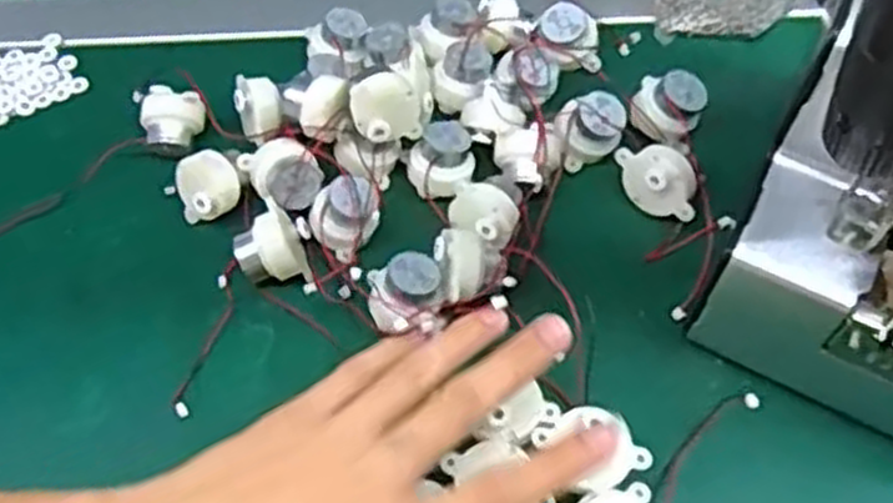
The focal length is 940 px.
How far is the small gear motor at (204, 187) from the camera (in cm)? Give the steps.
Endpoints: (208, 148), (208, 223)
Physical size ~ 3.7 cm
Size in pixels = 223 - 148 = 75 px
Distance from the camera = focal length * physical size / size in pixels = 940 * 3.7 / 75 = 46.4 cm
